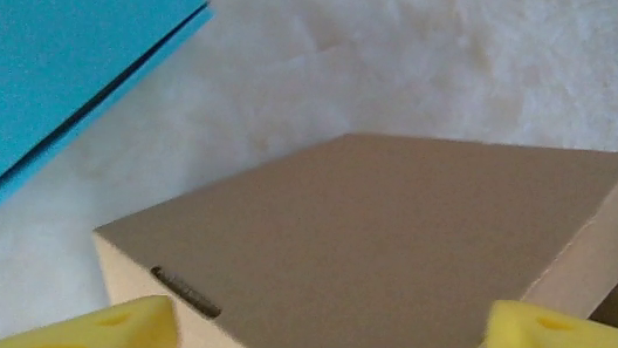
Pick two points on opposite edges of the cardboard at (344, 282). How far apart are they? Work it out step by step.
Physical span ≈ 20.1 cm
Edges: (107, 282), (617, 282)
Span in pixels = 617 - 107 = 510 px
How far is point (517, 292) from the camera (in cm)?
11.4
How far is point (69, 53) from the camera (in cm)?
17.8
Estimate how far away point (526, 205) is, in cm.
15.2
